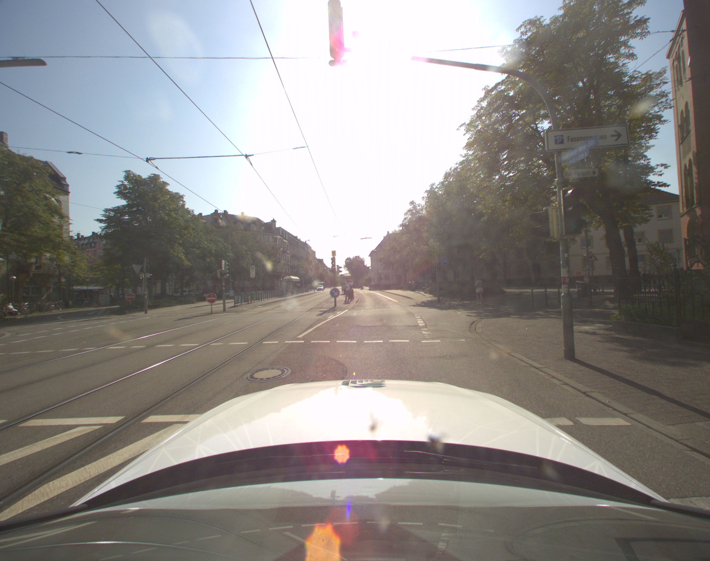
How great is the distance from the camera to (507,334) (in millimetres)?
7288

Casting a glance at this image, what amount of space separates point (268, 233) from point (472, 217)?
193 feet

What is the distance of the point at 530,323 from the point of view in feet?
28.5

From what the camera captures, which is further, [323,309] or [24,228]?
[24,228]

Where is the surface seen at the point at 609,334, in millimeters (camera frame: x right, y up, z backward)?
(5816, -1289, -6192)

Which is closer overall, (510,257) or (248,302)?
(248,302)

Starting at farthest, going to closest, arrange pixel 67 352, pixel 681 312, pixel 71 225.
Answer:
pixel 71 225
pixel 67 352
pixel 681 312

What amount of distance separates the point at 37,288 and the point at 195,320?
124ft

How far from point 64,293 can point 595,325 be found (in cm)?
5447

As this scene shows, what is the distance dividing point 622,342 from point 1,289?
1938 inches

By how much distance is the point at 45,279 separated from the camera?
33075 millimetres

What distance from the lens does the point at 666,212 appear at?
34.3 meters

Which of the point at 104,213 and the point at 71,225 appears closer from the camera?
the point at 104,213

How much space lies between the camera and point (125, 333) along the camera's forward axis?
1010 cm

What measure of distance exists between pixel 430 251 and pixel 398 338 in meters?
19.1

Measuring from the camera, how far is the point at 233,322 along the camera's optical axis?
11841 millimetres

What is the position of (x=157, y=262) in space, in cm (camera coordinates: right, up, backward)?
(-1967, 158, -2588)

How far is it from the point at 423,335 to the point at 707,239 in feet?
28.3

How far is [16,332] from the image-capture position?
12.5 meters

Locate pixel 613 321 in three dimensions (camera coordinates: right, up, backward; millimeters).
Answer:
(6103, -1001, -6393)

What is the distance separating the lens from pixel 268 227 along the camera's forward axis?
70.9 metres

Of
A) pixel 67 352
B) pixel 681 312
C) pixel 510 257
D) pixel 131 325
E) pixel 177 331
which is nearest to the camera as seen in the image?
pixel 681 312

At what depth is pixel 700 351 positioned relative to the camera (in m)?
4.56
